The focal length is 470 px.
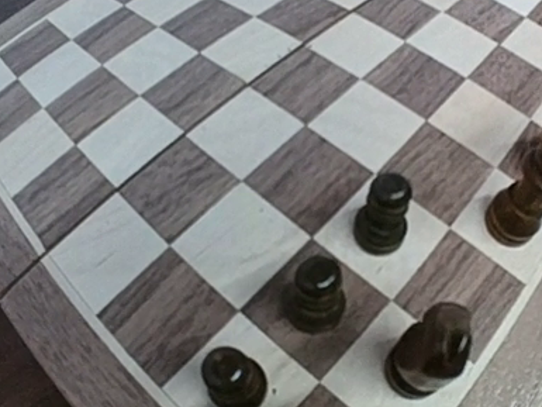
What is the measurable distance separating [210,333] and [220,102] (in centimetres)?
8.3

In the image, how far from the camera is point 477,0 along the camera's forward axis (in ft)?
0.642

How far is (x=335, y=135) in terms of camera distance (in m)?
0.158

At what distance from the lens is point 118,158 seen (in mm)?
159

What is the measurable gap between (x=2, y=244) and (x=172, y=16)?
121 mm

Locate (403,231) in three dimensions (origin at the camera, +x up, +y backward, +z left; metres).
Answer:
(-0.008, -0.130, -0.037)

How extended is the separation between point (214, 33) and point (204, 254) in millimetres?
101

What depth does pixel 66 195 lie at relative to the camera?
15.3cm

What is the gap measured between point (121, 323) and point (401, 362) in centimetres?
7.8

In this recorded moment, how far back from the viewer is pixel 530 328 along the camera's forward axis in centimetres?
12.0

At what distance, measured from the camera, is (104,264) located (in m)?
0.139

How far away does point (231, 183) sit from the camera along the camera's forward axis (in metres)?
0.151

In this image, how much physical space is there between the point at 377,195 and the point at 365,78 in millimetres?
71

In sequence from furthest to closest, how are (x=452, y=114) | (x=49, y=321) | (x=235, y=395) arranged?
(x=452, y=114)
(x=49, y=321)
(x=235, y=395)

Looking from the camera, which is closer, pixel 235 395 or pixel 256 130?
pixel 235 395

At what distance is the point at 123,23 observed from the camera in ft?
0.658

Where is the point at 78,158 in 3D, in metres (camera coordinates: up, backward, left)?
(0.016, -0.161, 0.070)

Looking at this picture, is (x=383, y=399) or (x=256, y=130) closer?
(x=383, y=399)

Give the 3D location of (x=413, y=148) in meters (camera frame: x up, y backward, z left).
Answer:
(0.018, -0.154, -0.048)

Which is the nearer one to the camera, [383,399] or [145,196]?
[383,399]

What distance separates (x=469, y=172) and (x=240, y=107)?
8.3 cm

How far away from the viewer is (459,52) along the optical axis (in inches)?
6.97

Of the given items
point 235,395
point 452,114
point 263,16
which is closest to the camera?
point 235,395
